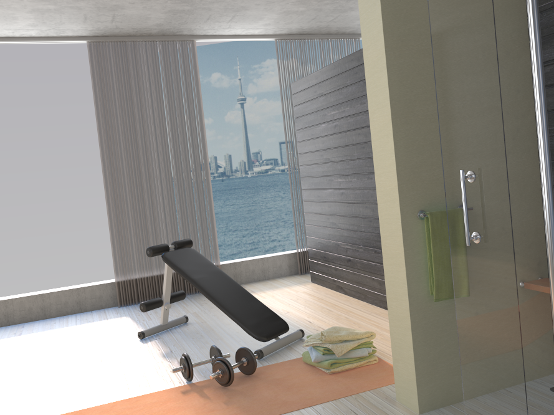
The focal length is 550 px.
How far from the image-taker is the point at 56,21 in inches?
194

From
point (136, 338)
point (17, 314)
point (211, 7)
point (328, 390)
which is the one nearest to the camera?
point (328, 390)

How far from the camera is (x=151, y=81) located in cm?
578

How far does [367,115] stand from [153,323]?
2.60m

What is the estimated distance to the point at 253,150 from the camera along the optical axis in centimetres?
3562

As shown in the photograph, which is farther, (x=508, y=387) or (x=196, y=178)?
(x=196, y=178)

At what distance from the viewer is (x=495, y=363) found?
84.9 inches

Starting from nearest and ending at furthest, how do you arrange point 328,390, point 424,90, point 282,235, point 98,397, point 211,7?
point 424,90, point 328,390, point 98,397, point 211,7, point 282,235

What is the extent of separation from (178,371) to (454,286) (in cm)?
185

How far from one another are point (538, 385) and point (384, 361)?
4.92ft

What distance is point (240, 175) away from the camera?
1413 inches

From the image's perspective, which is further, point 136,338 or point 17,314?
point 17,314

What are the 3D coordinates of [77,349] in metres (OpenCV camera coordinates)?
(-1.57, 1.12, 4.40)

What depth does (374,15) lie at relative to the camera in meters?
2.60

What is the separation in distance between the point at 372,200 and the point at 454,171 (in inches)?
91.1

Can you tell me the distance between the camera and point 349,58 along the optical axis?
462 centimetres

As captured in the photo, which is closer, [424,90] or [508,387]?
[508,387]

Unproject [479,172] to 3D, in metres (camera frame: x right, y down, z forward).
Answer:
(0.78, -0.13, 2.11)

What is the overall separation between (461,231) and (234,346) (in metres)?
2.28

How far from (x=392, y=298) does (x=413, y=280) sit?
0.18 m

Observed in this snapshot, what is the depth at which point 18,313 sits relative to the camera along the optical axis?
5476 mm

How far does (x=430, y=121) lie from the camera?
8.70 ft

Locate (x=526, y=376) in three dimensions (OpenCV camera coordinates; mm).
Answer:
(906, 613, 2013)
